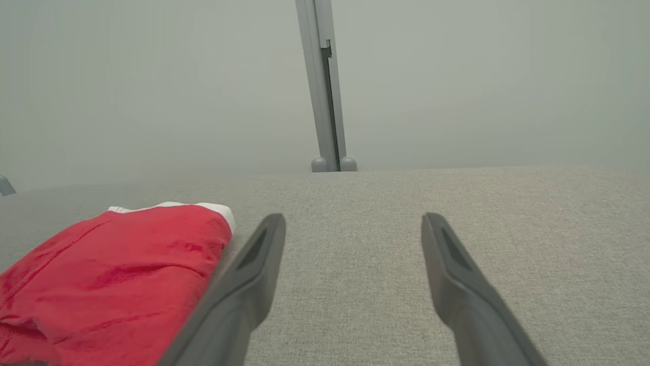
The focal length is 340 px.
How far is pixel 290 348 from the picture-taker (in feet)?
0.796

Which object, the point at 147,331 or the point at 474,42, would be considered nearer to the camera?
the point at 147,331

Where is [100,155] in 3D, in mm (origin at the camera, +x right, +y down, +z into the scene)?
(-603, -72, 941)

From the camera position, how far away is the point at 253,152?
85.9cm

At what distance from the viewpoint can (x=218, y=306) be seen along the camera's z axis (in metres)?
0.071

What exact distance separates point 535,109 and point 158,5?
81.1cm

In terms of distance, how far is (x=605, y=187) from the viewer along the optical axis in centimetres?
37.8

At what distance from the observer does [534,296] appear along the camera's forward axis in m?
0.252

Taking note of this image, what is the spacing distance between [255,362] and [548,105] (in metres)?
0.735

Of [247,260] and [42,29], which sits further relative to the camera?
[42,29]

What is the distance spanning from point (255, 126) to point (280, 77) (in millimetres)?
137

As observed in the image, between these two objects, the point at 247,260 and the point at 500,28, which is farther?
the point at 500,28

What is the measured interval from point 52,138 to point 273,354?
3.306ft

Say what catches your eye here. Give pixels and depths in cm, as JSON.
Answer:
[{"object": "folded garment", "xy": [108, 287], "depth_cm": 26.1}]

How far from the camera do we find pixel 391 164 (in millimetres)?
803

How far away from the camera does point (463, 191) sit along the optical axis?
401mm

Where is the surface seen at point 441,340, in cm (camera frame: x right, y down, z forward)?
(8.2, 11.2, 23.1)

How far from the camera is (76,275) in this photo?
0.270 m
